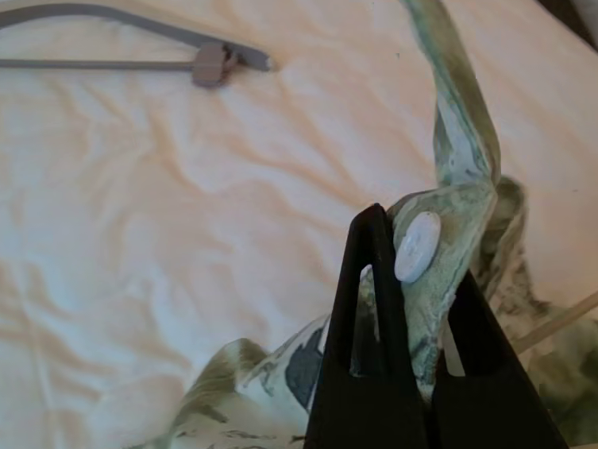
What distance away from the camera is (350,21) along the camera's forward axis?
1.783ft

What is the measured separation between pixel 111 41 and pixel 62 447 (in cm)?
39.7

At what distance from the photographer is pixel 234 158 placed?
0.452 meters

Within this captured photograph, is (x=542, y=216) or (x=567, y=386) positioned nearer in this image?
(x=567, y=386)

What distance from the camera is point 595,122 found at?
44.2 centimetres

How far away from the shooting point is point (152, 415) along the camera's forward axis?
1.099 feet

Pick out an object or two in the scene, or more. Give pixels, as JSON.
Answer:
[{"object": "white button", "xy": [418, 247]}, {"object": "thicker grey hanger", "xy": [63, 12]}]

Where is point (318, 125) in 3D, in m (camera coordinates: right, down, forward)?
(0.018, -0.088, 0.465)

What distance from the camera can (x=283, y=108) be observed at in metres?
0.482

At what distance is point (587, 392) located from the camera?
0.291 m

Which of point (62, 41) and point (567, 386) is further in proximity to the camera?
point (62, 41)

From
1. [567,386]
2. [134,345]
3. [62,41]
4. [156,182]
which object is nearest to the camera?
[567,386]

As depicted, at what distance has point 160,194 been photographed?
43.5cm

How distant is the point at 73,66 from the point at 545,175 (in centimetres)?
45.3

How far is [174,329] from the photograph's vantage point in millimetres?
367

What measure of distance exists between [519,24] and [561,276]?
0.946ft

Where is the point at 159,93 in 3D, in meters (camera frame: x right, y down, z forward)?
(-0.130, -0.124, 0.505)

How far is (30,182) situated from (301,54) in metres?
0.272
